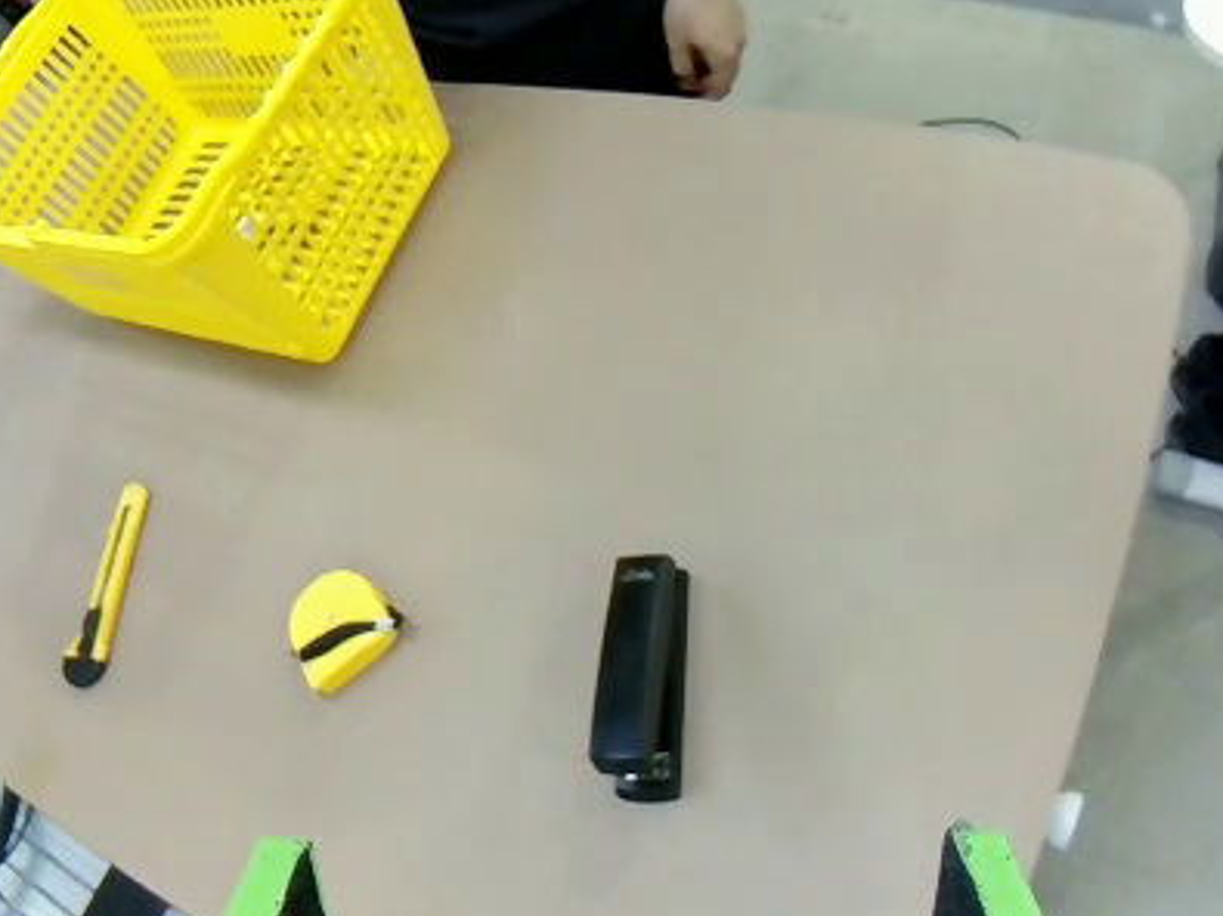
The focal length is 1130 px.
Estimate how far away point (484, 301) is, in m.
0.698
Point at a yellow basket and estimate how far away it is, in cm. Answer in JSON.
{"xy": [113, 165], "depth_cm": 81.7}
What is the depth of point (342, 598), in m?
0.620
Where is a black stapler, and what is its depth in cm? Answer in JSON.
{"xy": [642, 657], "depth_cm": 52.9}
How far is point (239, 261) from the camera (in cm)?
59.0
